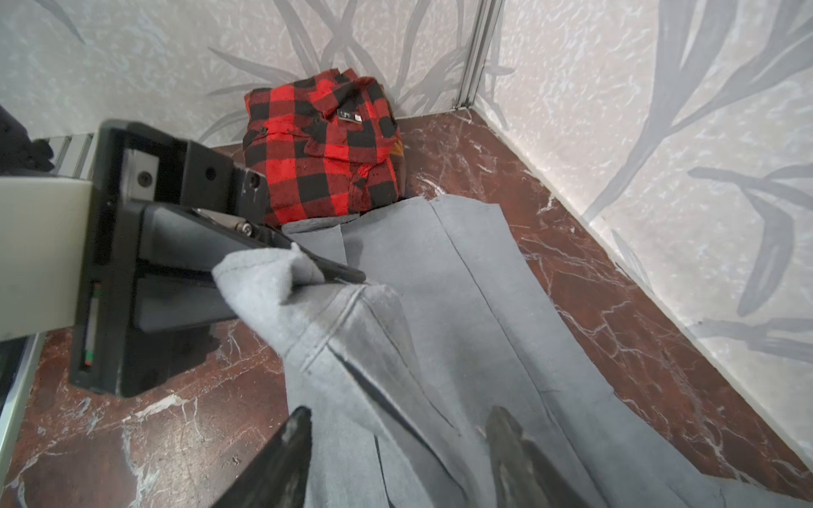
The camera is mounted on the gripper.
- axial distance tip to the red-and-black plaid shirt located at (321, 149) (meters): 0.36
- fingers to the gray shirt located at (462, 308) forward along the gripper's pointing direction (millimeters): 233
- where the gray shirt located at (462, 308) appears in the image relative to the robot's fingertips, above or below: above
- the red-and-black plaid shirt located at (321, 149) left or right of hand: left
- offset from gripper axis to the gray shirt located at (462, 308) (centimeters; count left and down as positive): [-9, 13]
